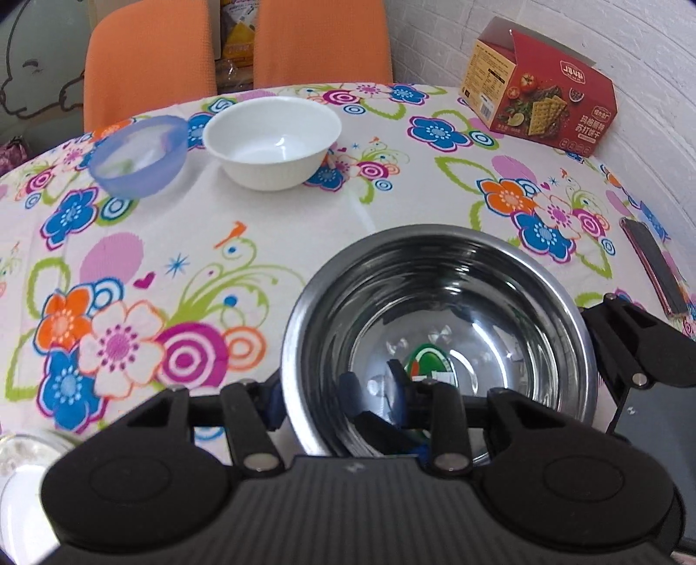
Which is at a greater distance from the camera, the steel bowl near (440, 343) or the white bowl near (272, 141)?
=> white bowl
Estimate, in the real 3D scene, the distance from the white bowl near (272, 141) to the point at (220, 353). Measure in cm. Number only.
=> 20.6
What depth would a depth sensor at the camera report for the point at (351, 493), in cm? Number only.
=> 5.2
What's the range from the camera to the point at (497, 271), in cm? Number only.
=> 16.3
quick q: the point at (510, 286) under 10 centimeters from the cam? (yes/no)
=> No
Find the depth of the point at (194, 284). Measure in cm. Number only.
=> 19.9
